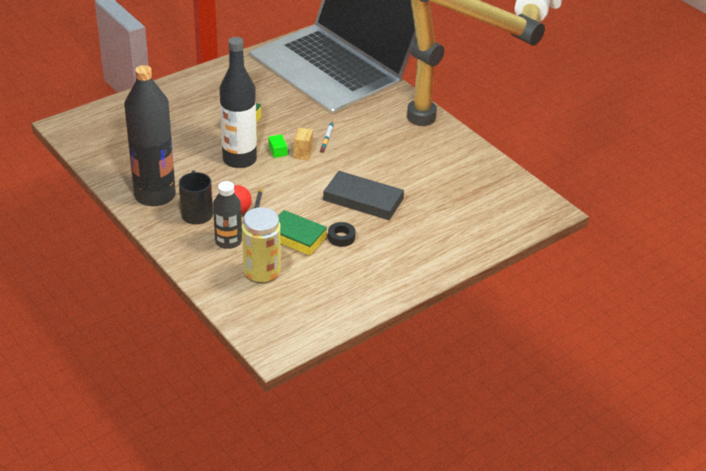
(1) From the camera, how far is the bottle seen at (237, 110)? Round it.
Solution: Roughly 8 feet.
(2) Could you estimate how far the box seen at (363, 195) is from the camera? Round it.
Solution: Estimated at 8 feet.
(3) How far is the sponge seen at (301, 232) located from the bottle seen at (237, 110)? Round it.
Solution: That's roughly 1 foot.
(4) What's the straight distance from the jar seen at (261, 244) over to the box seen at (363, 195)? Round it.
Solution: Best guess: 1 foot.
